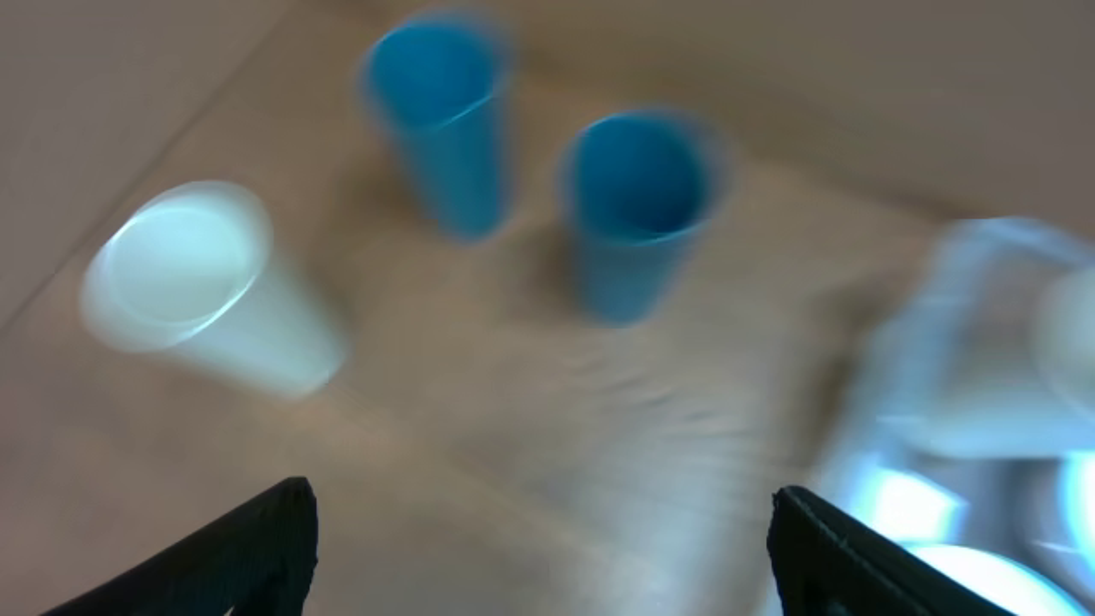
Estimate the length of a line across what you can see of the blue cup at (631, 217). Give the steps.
Actual size ~ 8.1 cm
Edges: (571, 225), (709, 208)
Size in the image = sqrt((709 - 571)**2 + (225 - 208)**2) = 139 px
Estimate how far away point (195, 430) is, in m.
0.441
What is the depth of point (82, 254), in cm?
50.8
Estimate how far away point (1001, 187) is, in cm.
43.2
